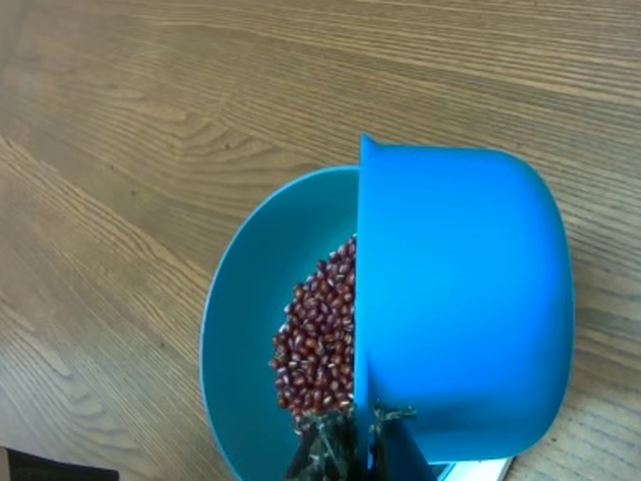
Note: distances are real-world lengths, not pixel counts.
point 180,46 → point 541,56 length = 38 cm
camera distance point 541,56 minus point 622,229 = 5 cm
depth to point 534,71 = 32 cm
